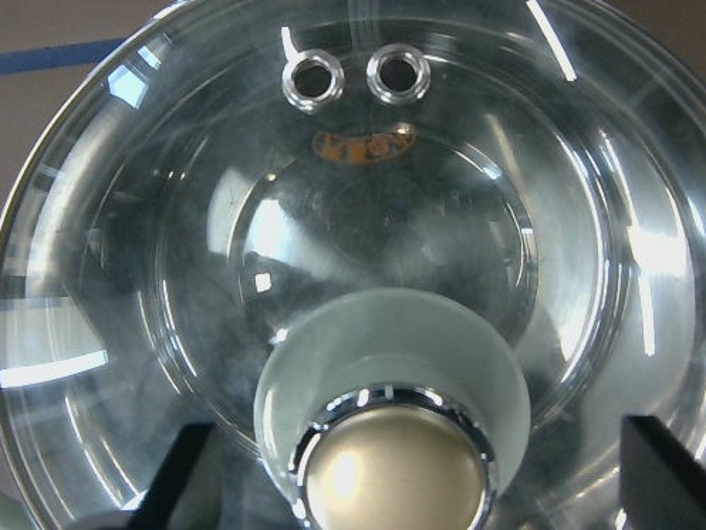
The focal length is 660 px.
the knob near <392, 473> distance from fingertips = 2 centimetres.
